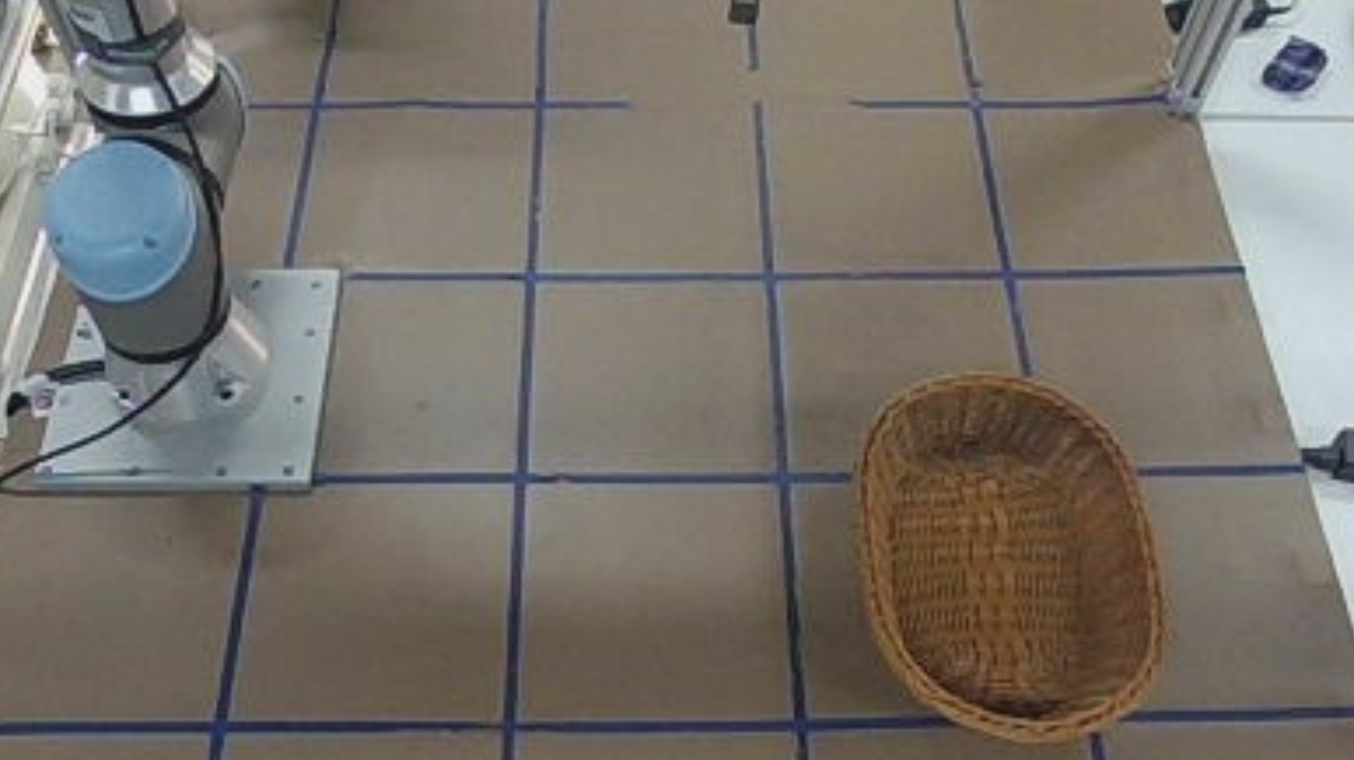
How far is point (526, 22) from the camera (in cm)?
149.7
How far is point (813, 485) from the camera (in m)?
1.176
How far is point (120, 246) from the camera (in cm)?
102.1
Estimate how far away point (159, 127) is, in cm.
107.6
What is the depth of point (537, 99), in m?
1.429
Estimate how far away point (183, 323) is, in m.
1.097
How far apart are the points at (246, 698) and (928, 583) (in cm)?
58.9
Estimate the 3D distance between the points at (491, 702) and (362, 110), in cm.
71.9
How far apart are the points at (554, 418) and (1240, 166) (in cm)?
87.2
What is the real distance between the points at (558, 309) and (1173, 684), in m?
0.668
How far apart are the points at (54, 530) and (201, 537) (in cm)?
13.3
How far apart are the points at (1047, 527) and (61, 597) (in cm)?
86.9
